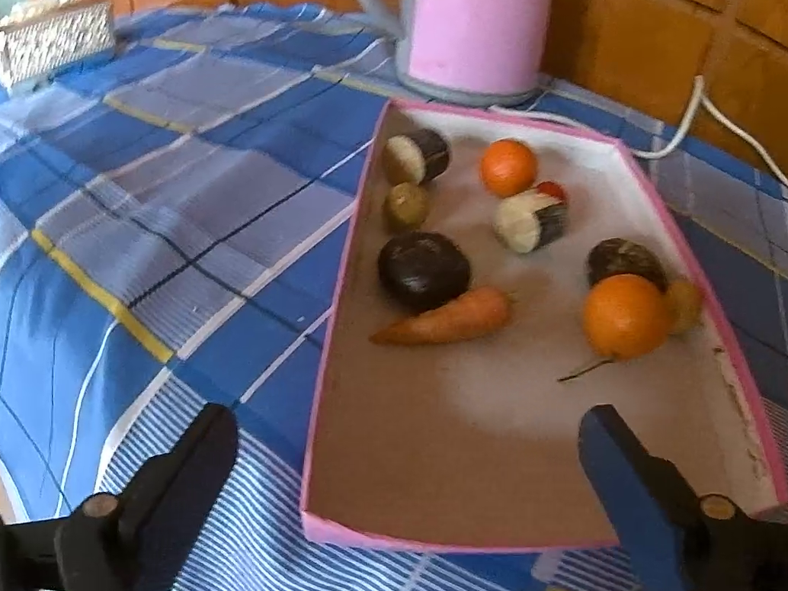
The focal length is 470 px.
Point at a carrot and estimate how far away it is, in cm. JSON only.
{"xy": [480, 310], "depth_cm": 20.4}
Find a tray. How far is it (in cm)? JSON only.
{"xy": [434, 448], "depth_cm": 17.3}
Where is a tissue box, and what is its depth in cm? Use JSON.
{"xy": [40, 38], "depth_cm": 39.4}
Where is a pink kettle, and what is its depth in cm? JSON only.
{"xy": [468, 31], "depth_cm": 37.7}
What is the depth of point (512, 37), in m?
0.385
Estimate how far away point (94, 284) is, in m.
0.210
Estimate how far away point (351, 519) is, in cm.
14.9
